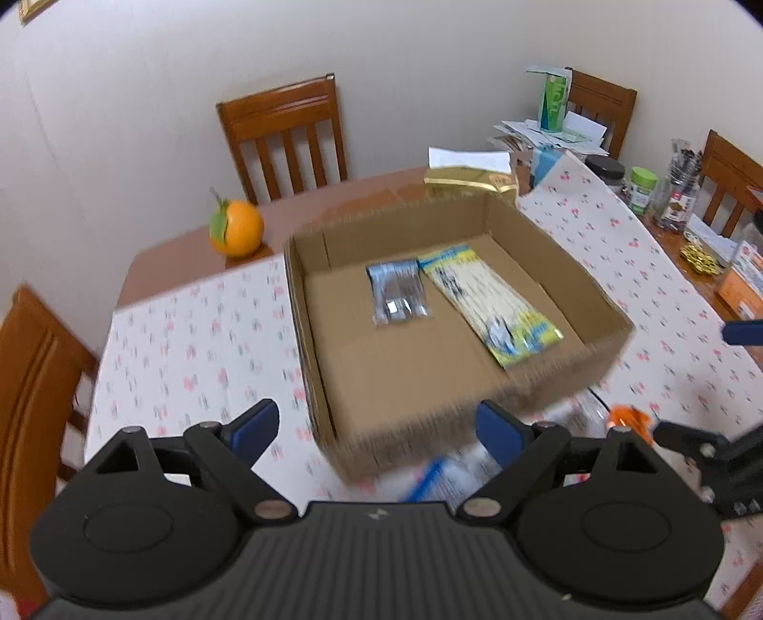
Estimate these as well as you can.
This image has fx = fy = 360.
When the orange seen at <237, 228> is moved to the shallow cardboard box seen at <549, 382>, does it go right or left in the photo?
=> Right.
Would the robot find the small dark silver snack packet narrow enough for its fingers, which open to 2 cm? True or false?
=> False.
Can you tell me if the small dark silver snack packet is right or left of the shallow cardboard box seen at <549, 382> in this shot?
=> Left.
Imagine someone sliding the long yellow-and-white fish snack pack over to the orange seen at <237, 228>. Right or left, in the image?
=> Left.
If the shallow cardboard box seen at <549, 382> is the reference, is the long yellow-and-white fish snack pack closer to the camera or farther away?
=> Farther.
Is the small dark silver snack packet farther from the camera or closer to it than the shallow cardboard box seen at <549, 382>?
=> Farther.
